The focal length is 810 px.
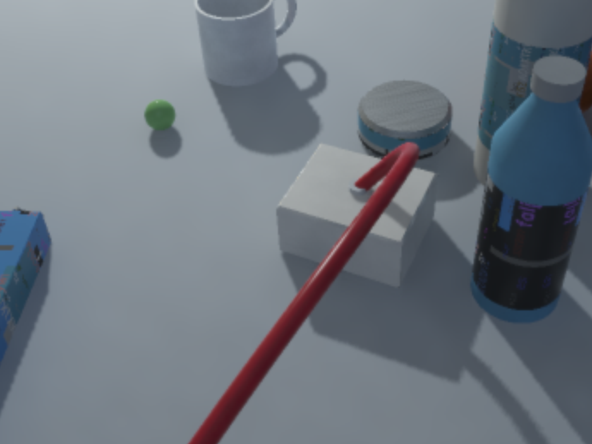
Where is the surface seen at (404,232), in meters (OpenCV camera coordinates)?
(0.079, 0.007, 0.590)

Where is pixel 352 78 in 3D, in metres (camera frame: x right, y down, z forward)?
(0.058, -0.147, 0.817)

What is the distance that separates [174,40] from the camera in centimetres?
88.3

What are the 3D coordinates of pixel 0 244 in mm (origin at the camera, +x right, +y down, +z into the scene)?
(-227, 17, 622)

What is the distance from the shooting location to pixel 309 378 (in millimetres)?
566

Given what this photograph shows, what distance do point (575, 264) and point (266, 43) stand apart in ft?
1.20

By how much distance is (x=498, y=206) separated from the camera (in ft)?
1.73

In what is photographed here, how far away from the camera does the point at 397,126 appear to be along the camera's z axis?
2.304 feet

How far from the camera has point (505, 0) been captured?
57.3cm

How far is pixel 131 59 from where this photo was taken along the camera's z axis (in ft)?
2.82

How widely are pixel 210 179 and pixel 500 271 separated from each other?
0.911ft

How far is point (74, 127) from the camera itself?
0.78m

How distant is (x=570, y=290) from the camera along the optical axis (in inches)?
23.97

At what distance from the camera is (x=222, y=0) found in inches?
32.50
